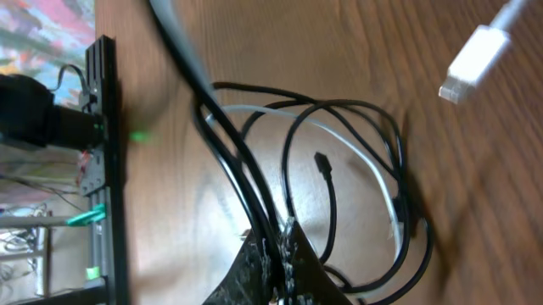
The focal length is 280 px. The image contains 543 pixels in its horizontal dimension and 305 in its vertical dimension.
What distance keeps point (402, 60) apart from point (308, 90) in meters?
0.10

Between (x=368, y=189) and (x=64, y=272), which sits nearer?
(x=368, y=189)

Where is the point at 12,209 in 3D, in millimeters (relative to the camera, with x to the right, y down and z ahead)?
(-1664, 380, 1770)

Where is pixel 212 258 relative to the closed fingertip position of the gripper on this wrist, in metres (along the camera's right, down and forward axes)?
(-0.066, 0.091, 0.226)

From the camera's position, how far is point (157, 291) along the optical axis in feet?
1.17

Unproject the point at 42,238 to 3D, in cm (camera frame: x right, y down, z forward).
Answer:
(-184.4, 71.3, 222.4)

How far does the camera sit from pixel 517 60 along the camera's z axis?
21.2 cm

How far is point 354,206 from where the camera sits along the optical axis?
25.3 centimetres

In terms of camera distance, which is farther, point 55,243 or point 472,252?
point 55,243

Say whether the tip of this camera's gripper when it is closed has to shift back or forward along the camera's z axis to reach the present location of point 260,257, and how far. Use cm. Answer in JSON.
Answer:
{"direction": "back", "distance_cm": 2.5}

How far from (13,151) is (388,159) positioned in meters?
0.46

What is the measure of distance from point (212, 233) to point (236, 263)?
276mm

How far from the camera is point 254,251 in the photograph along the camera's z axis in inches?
2.85

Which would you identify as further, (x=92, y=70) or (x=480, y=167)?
(x=92, y=70)

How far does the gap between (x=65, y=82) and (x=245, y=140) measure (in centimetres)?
115.4

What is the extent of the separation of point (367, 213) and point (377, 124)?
0.08 metres

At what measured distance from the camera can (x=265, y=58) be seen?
336 mm

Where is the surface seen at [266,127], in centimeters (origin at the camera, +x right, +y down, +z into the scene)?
(-0.2, -2.7, 31.8)

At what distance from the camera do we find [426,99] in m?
0.24

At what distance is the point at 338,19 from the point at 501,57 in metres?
0.15

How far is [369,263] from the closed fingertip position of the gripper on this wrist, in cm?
17.8

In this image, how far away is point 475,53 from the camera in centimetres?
22.7

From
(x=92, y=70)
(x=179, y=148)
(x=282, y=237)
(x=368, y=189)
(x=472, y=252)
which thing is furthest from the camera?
(x=92, y=70)

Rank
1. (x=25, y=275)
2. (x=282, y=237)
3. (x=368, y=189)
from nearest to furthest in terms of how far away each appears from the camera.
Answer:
(x=282, y=237) < (x=368, y=189) < (x=25, y=275)

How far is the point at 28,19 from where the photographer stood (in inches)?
33.54

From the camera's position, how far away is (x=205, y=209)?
0.34 metres

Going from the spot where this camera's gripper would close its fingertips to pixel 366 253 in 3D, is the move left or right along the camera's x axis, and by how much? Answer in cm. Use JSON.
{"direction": "right", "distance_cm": 8.6}
